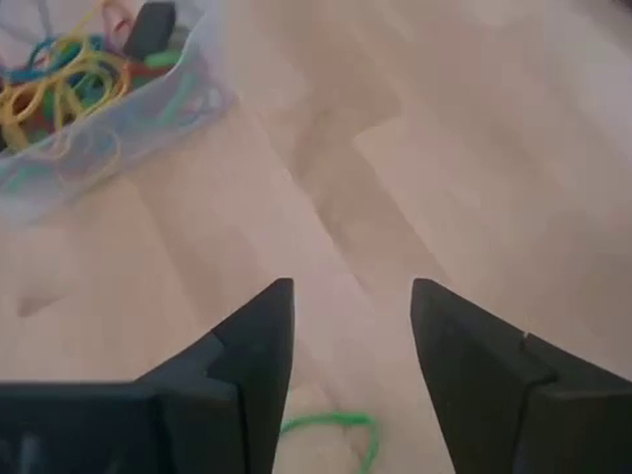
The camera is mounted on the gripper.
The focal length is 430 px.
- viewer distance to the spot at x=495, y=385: 7cm
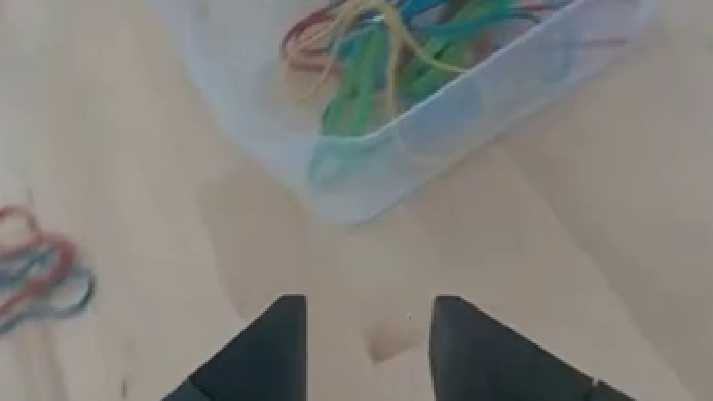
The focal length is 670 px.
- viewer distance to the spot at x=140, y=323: 31cm
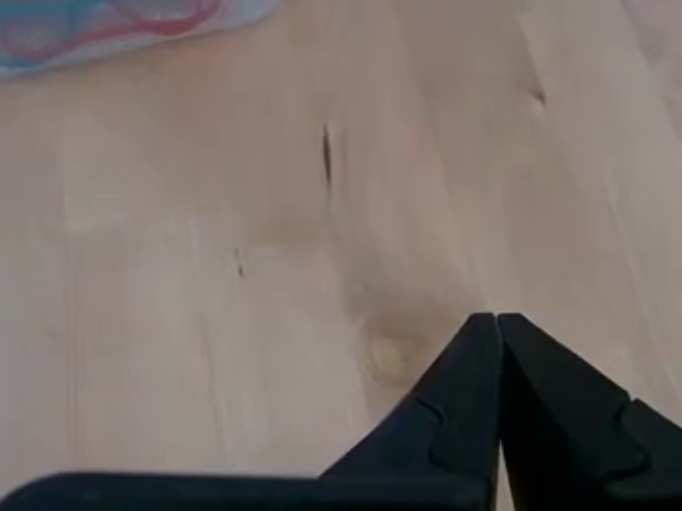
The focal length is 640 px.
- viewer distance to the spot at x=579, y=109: 24cm
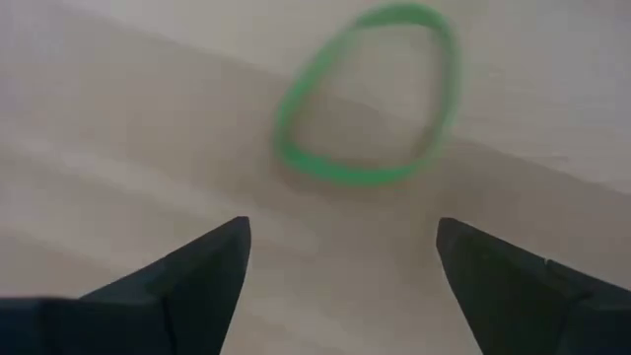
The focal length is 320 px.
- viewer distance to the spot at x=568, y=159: 10cm
